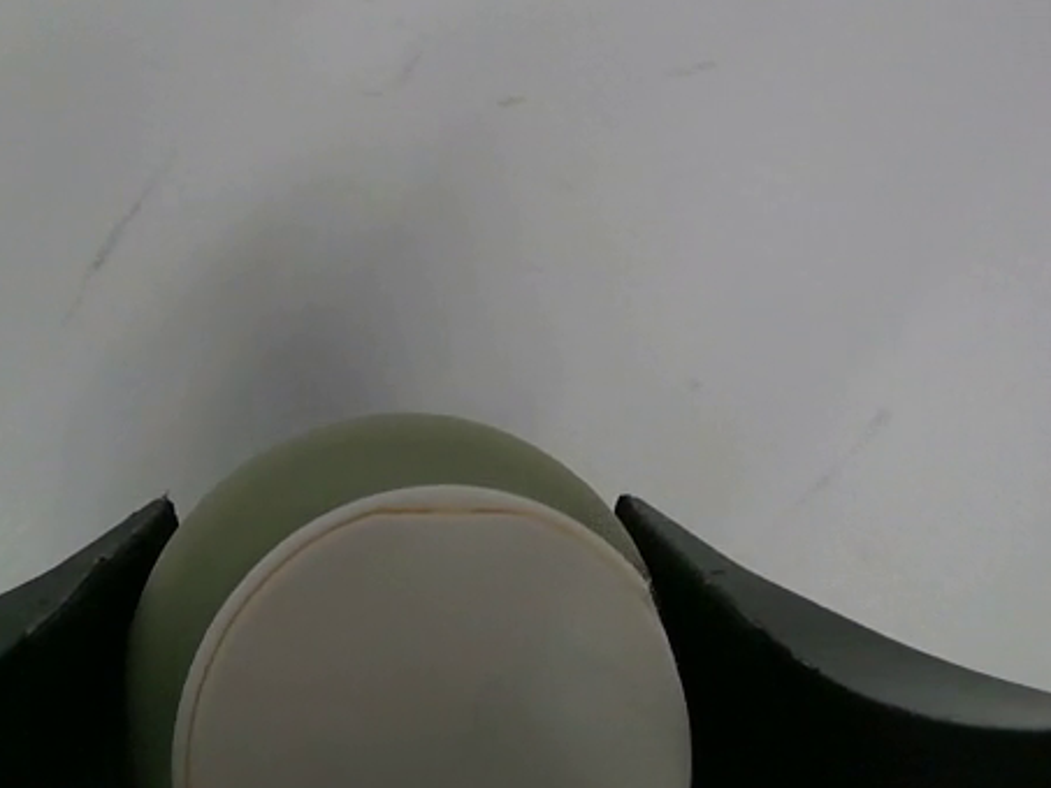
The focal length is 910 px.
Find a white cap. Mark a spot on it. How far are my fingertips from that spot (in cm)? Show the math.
Where the fingertips would meet: pixel (398, 520), depth: about 14.9 cm
White cap: pixel (435, 724), depth: about 8.0 cm
Ahead = object depth - fingertip depth = 8.0 - 14.9 = -6.9 cm
Right of the fingertips: about 0.4 cm
Down from the fingertips: about 1.0 cm
Straight-line distance = sqrt(ahead^2 + right^2 + down^2) = sqrt((-6.9)^2 + 0.4^2 + 1.0^2) = 7.0 cm
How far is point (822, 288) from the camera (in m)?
0.256
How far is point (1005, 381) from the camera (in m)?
0.259
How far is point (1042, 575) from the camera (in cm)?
25.2
